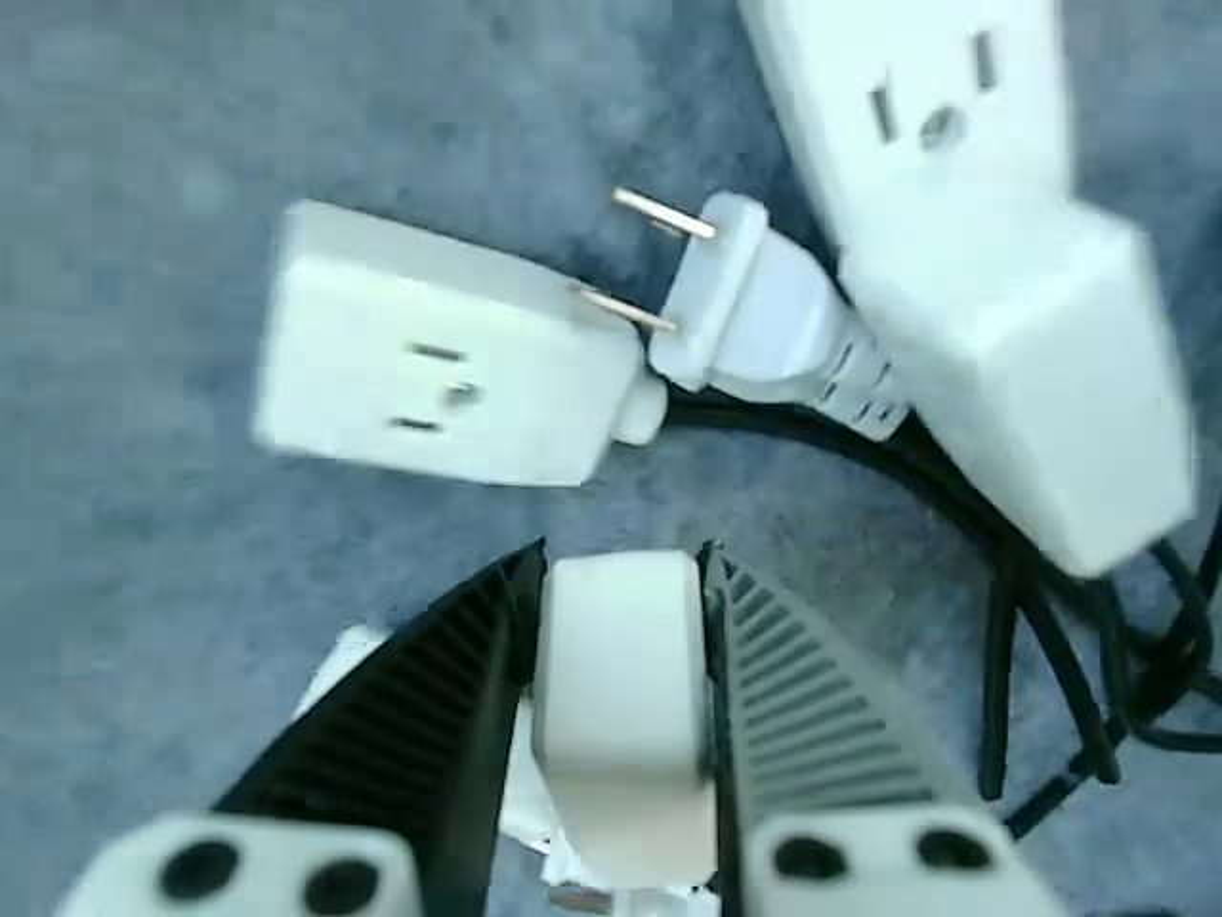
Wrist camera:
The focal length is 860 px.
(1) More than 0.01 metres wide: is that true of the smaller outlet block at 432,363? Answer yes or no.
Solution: Yes.
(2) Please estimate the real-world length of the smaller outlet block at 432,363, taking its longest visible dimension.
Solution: About 0.056 metres.
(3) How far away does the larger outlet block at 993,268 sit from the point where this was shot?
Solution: About 0.087 metres.
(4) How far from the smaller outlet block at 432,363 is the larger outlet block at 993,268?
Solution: About 0.066 metres.
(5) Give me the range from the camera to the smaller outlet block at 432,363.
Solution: About 0.110 metres.
